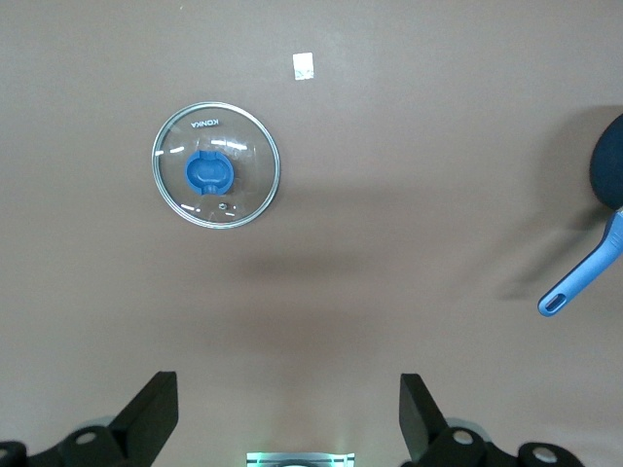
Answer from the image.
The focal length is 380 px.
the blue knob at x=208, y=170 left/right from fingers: left: 12.8 centimeters
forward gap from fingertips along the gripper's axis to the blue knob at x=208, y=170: 33.9 centimeters
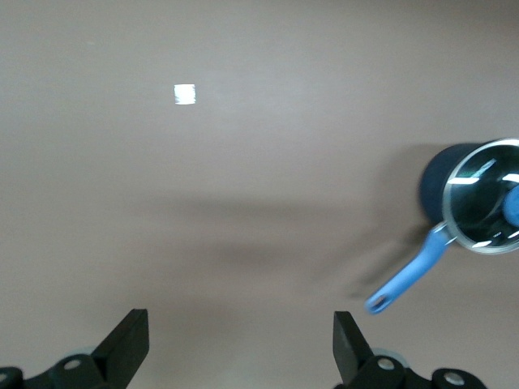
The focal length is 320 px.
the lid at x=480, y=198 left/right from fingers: right: 32.7 centimeters
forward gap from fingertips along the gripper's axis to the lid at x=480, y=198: 29.3 centimeters
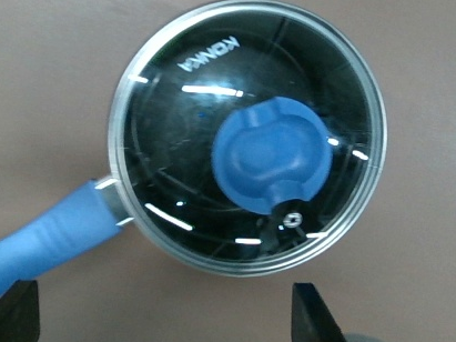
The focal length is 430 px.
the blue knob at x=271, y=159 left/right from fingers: right: 4.8 centimeters
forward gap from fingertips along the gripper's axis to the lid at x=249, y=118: 5.1 centimeters
